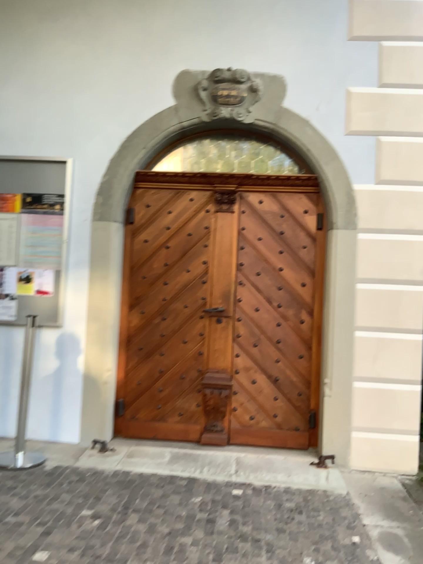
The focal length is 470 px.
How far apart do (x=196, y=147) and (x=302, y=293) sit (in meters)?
1.49

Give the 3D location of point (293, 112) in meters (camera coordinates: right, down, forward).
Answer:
(0.65, -1.29, 3.72)

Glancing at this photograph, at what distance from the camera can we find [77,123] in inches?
149

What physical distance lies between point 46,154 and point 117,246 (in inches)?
36.7

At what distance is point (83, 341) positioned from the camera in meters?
3.70

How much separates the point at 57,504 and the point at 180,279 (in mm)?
1810

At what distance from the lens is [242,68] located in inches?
149

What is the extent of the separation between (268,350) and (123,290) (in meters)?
1.27

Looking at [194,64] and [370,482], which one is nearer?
[370,482]

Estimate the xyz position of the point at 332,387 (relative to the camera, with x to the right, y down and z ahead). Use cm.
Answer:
(92, 84, 356)

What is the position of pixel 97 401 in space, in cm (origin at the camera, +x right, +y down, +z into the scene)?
(-90, 99, 376)

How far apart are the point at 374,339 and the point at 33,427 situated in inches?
107

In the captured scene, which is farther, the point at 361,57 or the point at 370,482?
the point at 361,57

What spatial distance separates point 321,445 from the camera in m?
3.57

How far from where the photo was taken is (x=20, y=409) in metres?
3.66

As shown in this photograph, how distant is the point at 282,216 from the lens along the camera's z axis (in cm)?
383

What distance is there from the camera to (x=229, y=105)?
12.2 ft

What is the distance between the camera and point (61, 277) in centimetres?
372

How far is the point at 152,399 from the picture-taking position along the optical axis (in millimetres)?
3807

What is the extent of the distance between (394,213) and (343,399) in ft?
4.76
